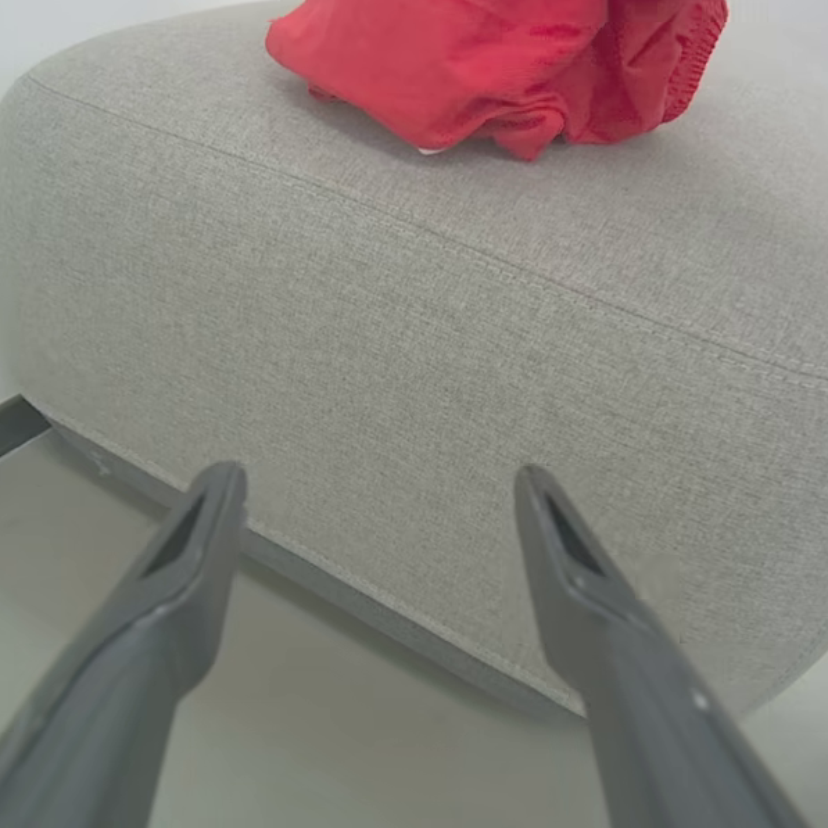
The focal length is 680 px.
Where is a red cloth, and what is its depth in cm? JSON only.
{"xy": [526, 39], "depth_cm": 29.2}
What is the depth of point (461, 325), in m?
0.308
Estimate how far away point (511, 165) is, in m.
0.326
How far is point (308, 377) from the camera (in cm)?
35.2
